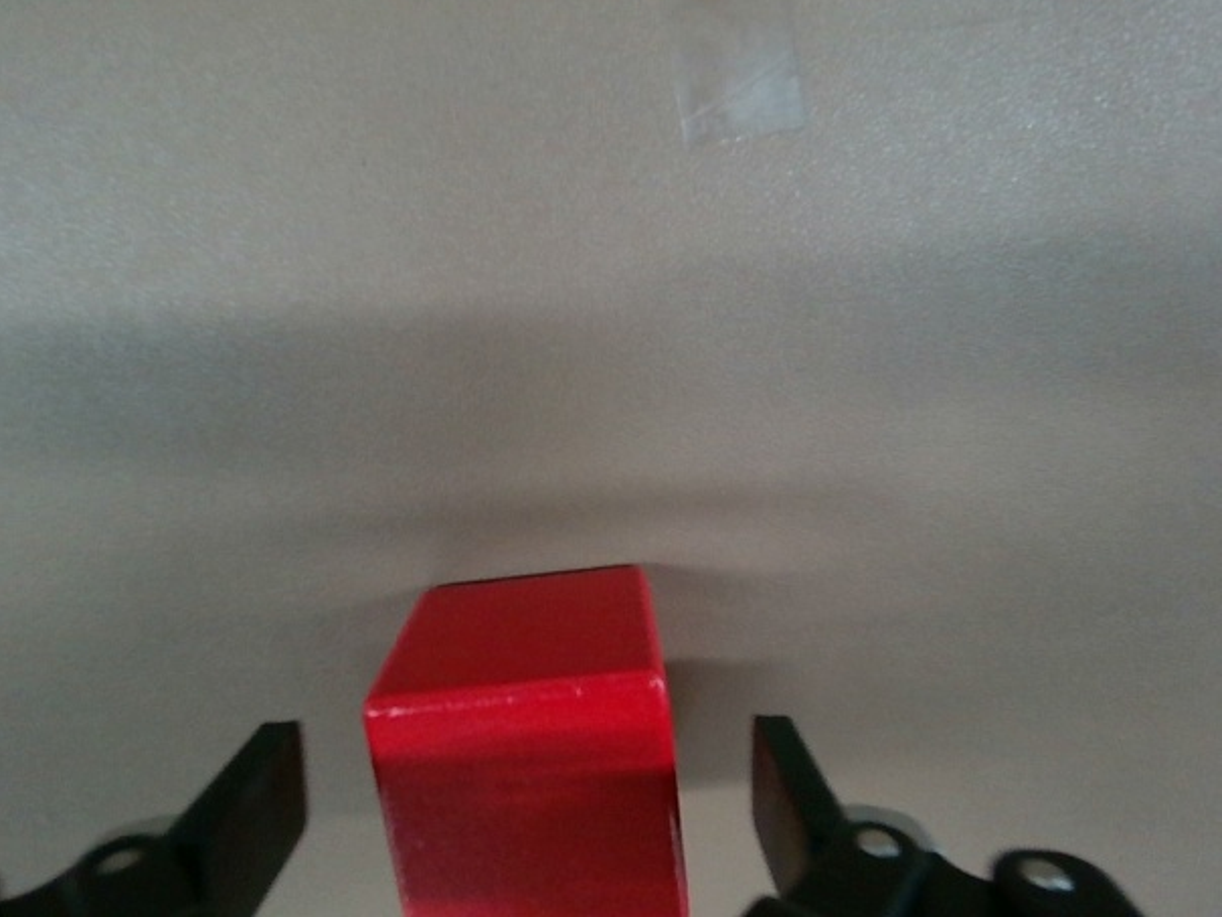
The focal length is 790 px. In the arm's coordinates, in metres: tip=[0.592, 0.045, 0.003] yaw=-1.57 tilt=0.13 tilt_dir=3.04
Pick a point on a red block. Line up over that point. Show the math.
Red block: at (529, 756)
Where the gripper would land: (531, 736)
Gap right in the picture ~ 0.003 m
Gap up in the picture ~ 0.020 m, ignoring height (the point only appears below the landing spot because of the viewpoint)
Picture right, in the arm's axes = (cos(yaw), sin(yaw)) = (cos(-1.57), sin(-1.57)) = (0.001, -1.000)
Picture up, in the arm's axes = (-sin(yaw), cos(yaw)) = (1.000, 0.001)
Move = gap right * picture right + gap up * picture up = 0.003 * (0.001, -1.000) + 0.020 * (1.000, 0.001) = (0.020, -0.003) m
Target = tip + move = (0.592, 0.045) + (0.020, -0.003) = (0.612, 0.042) m
Distance to move = sqrt(0.020**2 + (-0.003)**2) = 0.02022 m
Lined up before the move (within 0.02 m)? 0.02022 >= 0.02, so no
